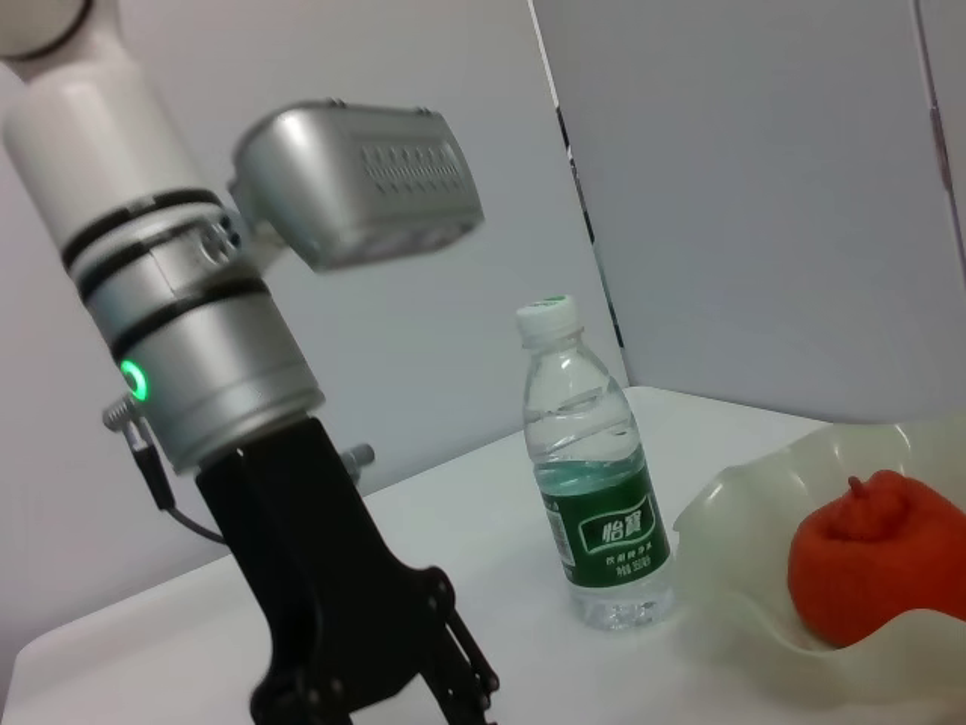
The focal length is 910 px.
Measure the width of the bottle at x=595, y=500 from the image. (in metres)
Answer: 0.059
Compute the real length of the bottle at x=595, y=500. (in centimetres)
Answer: 17.9
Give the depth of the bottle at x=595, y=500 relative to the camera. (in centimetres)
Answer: 47.0
